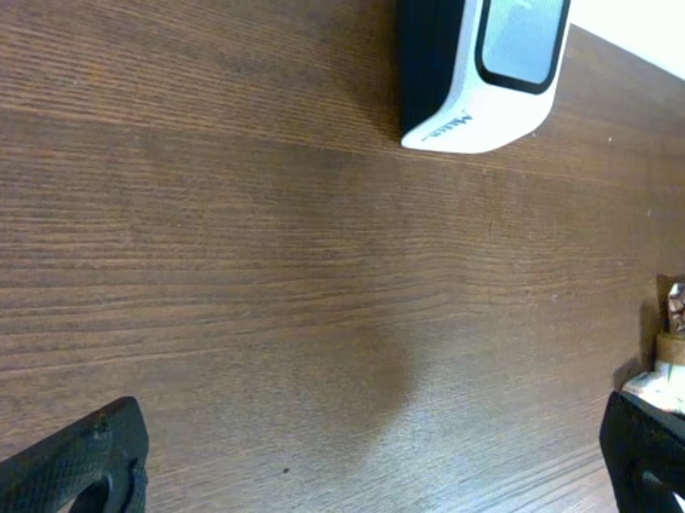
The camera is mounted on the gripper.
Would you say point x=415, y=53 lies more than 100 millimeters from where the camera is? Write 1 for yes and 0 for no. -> 1
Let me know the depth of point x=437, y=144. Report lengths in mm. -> 295
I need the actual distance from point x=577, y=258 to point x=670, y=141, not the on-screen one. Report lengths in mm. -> 257
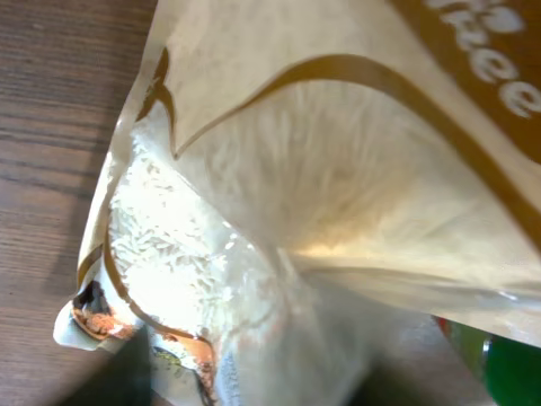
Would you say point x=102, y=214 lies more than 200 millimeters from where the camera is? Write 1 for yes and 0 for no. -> 0
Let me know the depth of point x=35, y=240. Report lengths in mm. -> 146
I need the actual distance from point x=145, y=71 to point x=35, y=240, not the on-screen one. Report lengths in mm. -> 86
